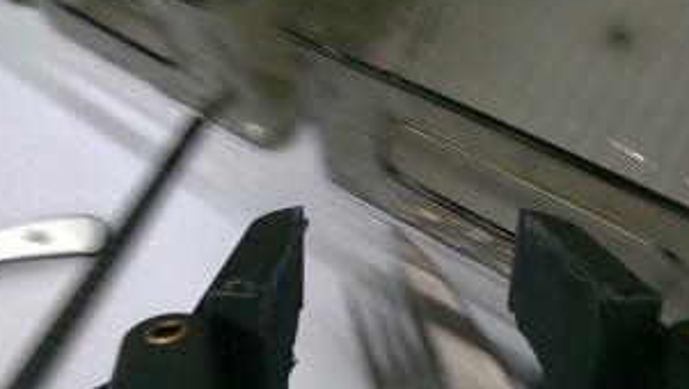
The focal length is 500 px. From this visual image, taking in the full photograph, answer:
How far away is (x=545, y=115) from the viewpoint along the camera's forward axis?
0.666 ft

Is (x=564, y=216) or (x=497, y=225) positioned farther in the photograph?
(x=497, y=225)

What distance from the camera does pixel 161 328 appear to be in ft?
0.224

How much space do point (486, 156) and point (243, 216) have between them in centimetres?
10.4

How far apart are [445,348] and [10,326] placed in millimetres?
157

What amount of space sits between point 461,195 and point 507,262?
3.1 cm

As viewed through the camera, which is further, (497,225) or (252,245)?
(497,225)

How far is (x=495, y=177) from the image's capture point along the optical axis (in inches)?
5.11

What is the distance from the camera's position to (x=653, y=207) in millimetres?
104

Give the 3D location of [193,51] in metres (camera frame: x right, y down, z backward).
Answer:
(-0.052, -0.049, -0.173)

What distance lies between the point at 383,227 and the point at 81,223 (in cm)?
11.6

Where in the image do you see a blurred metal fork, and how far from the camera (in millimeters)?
(436,335), 164 millimeters

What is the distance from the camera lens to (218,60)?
0.170 m

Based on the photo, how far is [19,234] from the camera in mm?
185

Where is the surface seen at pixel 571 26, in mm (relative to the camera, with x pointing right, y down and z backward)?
(103, -77, -225)

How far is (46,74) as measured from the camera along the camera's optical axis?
24.3 centimetres

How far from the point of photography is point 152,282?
18.6cm

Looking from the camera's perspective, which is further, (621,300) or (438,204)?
(438,204)
